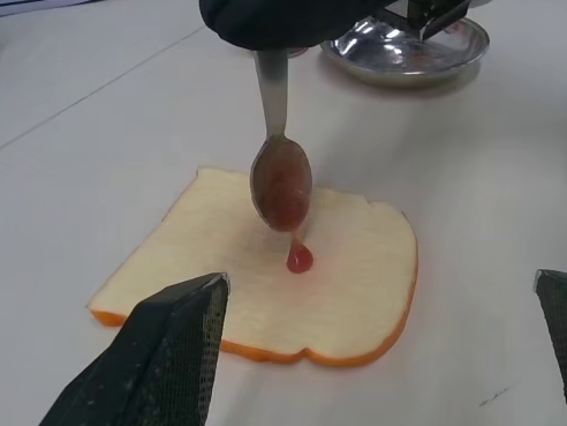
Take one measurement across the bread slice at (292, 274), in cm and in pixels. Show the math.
Actual span ≈ 13.6 cm
Edge pixels: (143, 242), (411, 300)
Apparent span = √((411 − 143)² + (300 − 242)²) = 274 px
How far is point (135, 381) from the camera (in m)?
0.06
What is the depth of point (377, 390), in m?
0.17
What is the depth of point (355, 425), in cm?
16.6
